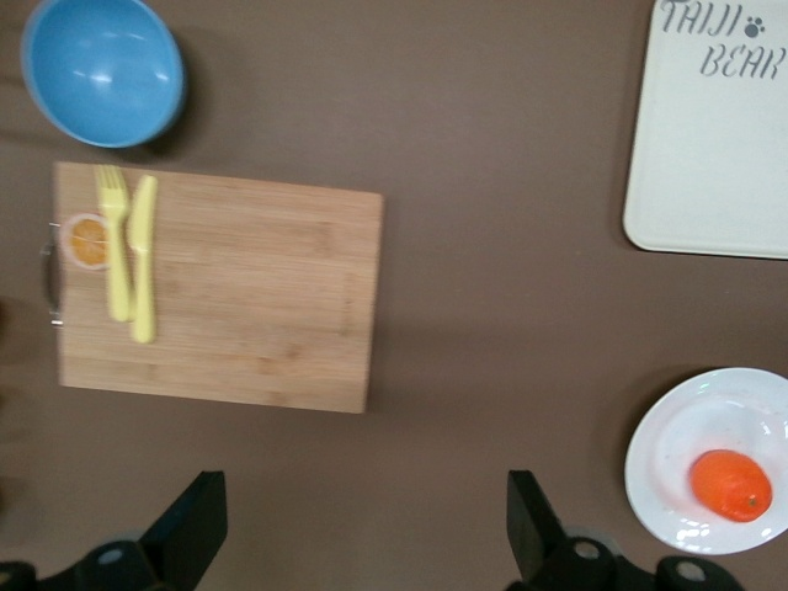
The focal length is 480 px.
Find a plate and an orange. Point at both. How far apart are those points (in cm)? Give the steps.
Plate: pixel (688, 425), depth ~ 54.4 cm
Orange: pixel (729, 484), depth ~ 50.2 cm
Difference across the image ~ 5.5 cm
Depth difference = 54.4 - 50.2 = 4.2 cm
Distance = sqrt(difference across the image**2 + depth difference**2) = sqrt(5.5**2 + 4.2**2) = 6.9 cm
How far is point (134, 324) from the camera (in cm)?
50.2
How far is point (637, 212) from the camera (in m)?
0.502
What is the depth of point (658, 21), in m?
0.471
